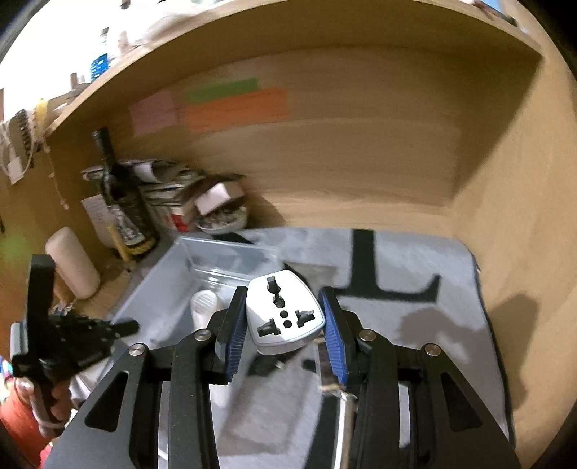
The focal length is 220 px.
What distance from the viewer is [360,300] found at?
27.8 cm

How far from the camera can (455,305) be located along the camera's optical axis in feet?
0.758

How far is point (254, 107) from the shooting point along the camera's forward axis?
0.346 metres

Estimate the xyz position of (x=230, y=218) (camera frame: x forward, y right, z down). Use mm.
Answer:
(405, -98, -39)

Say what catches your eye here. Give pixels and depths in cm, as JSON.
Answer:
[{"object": "white travel adapter", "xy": [285, 310], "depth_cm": 10.0}]

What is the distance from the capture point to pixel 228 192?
1.280ft

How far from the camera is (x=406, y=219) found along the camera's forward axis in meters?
0.401

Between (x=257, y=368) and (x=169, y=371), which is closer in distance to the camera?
(x=169, y=371)

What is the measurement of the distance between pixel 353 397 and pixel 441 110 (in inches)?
17.05

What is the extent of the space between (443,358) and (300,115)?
38.2 centimetres

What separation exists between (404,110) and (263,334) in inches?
15.11

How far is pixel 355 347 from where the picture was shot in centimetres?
7.4

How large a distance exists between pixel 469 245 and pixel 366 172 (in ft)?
0.754

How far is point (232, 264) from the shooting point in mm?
312

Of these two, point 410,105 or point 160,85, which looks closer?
point 410,105

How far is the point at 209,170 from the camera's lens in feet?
1.451

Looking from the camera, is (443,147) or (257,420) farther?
(443,147)

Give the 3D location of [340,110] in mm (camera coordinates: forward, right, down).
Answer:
(318, 96, -214)
